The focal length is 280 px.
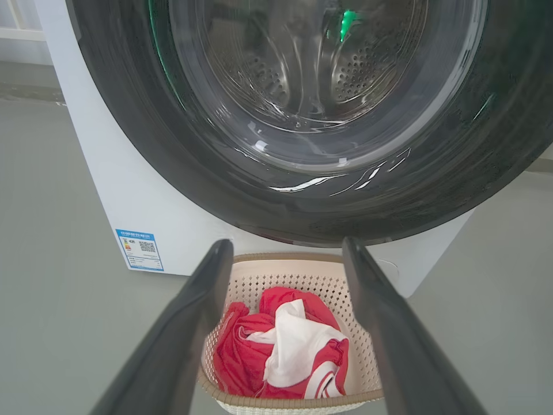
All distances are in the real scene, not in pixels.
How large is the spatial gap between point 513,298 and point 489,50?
694mm

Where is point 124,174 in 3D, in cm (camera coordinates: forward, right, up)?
(41.7, -22.3, 4.8)

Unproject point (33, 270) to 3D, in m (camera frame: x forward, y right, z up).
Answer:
(0.515, -0.453, -0.117)

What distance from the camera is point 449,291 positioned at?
2.177ft

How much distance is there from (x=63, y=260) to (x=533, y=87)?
2.544 feet

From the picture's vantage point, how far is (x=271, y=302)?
1.550 ft

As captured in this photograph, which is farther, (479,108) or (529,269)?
(529,269)

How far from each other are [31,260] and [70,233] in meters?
0.085

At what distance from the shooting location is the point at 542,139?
29.3 cm

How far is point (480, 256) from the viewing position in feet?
2.578

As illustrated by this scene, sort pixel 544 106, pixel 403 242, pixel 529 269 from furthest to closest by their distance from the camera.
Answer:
pixel 529 269 > pixel 403 242 > pixel 544 106

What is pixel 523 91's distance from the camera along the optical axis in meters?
0.288

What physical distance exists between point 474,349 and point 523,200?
0.900 metres

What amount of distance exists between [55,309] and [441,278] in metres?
0.836

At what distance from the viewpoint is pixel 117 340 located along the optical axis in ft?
1.485

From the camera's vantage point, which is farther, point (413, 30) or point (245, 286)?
point (245, 286)

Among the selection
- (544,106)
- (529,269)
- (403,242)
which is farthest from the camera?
(529,269)

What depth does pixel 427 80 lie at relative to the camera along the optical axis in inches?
13.54

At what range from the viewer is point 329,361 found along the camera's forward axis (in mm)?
376

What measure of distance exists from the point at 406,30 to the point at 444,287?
0.597m

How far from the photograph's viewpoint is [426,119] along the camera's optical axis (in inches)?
14.04

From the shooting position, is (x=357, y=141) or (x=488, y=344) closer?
(x=357, y=141)

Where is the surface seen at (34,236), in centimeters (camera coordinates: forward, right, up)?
(57.0, -49.6, -5.8)
